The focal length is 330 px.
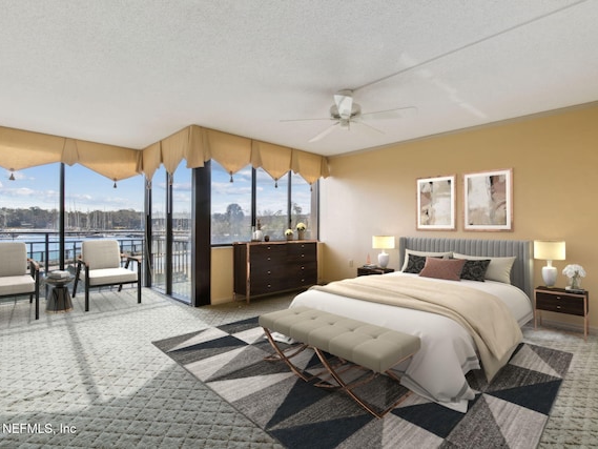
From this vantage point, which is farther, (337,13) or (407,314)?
(407,314)

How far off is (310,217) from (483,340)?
4.59 metres

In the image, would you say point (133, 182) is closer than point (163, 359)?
No

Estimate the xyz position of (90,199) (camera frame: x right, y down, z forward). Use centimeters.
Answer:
(-374, -45, 590)

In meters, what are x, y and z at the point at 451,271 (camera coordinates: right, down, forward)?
(1.93, 0.60, 4.18)

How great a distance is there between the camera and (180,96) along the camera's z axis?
3640mm

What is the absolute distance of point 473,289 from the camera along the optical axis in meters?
3.41

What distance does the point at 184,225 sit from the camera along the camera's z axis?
213 inches

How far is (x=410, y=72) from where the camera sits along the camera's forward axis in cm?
307

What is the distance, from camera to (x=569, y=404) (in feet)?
7.66

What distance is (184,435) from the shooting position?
1.97 metres

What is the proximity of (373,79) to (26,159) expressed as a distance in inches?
199

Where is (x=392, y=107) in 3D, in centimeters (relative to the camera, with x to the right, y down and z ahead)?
(112, -140, 397)

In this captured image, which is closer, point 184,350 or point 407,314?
point 407,314

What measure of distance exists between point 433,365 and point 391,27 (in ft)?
8.05

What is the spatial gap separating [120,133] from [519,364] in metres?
5.82

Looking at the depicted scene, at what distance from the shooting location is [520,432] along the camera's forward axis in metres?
2.02

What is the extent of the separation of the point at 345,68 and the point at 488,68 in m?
1.29

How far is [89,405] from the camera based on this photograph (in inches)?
89.7

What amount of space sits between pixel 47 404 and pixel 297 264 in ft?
13.2

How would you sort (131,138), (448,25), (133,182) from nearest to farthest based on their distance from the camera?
(448,25)
(131,138)
(133,182)

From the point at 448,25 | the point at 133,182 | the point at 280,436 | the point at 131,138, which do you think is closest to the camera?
the point at 280,436

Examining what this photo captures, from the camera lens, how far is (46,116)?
13.9ft
